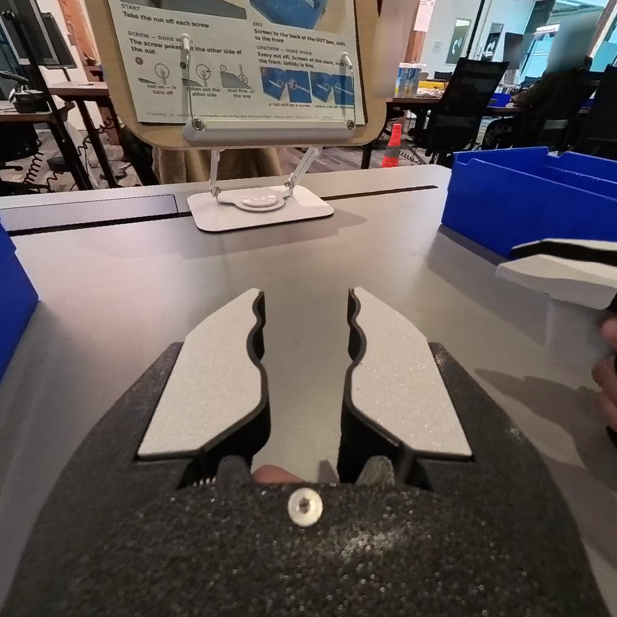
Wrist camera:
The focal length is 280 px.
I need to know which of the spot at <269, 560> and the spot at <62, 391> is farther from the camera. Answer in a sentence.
That would be the spot at <62, 391>.
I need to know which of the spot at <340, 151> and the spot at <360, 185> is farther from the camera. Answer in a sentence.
That would be the spot at <340, 151>.
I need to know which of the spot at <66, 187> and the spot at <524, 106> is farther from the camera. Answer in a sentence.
That would be the spot at <524, 106>.
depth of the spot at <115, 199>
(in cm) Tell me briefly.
Approximately 48.8 cm.
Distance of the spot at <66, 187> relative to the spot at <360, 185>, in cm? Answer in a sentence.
That's roughly 278.9 cm.
